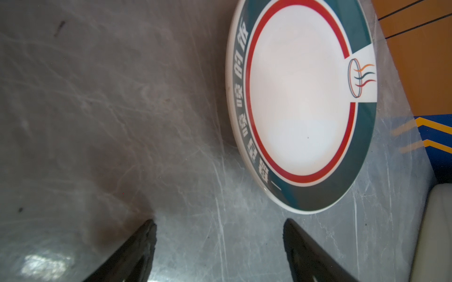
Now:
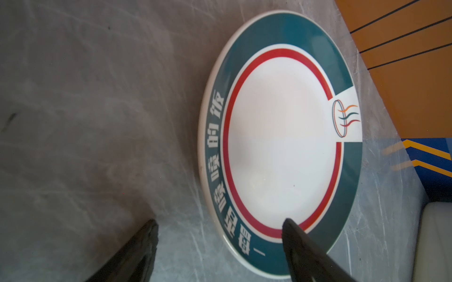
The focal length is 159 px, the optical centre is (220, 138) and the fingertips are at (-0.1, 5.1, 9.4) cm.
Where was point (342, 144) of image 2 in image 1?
[356, 104]
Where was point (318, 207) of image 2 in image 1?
[330, 161]
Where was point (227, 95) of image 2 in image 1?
[250, 31]
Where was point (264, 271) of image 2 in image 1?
[281, 200]
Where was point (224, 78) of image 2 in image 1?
[249, 12]
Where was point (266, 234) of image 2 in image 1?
[281, 174]
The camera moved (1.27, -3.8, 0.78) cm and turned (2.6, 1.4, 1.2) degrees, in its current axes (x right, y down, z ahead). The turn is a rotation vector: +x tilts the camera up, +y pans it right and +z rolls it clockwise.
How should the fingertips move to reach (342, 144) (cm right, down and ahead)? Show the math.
Match in image 1: (356, 104)
Lens distortion: small, but non-square pixels can throw off triangulation
Depth ≈ 17.7 cm
Right of the camera = (x - centre x) * depth / focal length = (342 - 220) * 17.7 / 159 = 13.6 cm
Down from the camera = (y - centre y) * depth / focal length = (144 - 138) * 17.7 / 159 = 0.7 cm
Offset = (right, down, depth) - fingertips = (13.6, 0.7, 17.7) - (-0.1, 5.1, 9.4) = (13.7, -4.4, 8.3) cm
If I closed now, would that point be between the fingertips? no
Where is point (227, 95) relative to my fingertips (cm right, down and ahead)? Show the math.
Match in image 1: (250, 31)
Lens distortion: small
Corrected for the turn = (250, 31) rotated by (-2.6, -1.4, -1.2) degrees = (243, 41)
Shift in y = 41 - 95 = -54 px
Pixels from centre = 41 - 138 = -97 px
Depth = (focal length * move down - pixels from centre * move ahead) / shift = (159 * (-3.8) - (-97) * 0.78) / (-54) = (-604.2 - (-75.66)) / (-54) = -528.54 / (-54) = 9.8 cm
Right of the camera = (x - centre x) * depth / focal length = (227 - 220) * 9.8 / 159 = 0.4 cm
Down from the camera = (y - centre y) * depth / focal length = (95 - 138) * 9.8 / 159 = -2.7 cm
Offset = (right, down, depth) - fingertips = (0.4, -2.7, 9.8) - (-0.1, 5.1, 9.4) = (0.5, -7.8, 0.4) cm
If I closed now, would that point be between the fingertips? no
